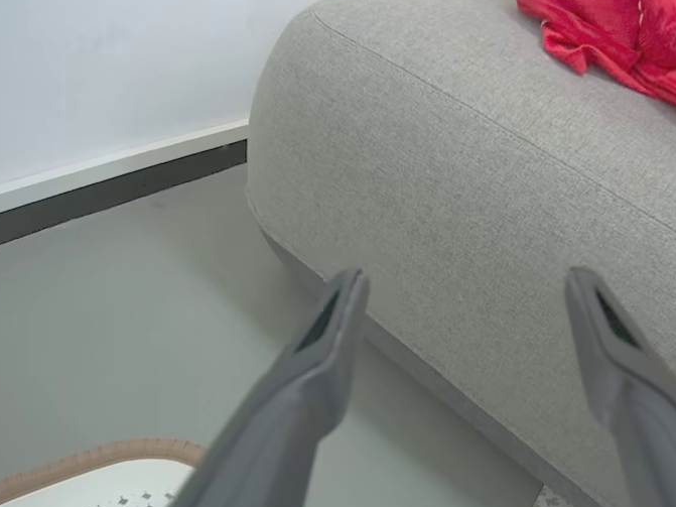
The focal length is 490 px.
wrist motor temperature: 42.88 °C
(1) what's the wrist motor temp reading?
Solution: 42.88 °C
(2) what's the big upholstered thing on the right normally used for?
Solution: sitting or lounging on
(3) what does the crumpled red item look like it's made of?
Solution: soft fabric
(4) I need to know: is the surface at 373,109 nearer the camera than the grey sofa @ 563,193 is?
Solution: Nope.
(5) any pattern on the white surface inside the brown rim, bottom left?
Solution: small dark diamond-like marks
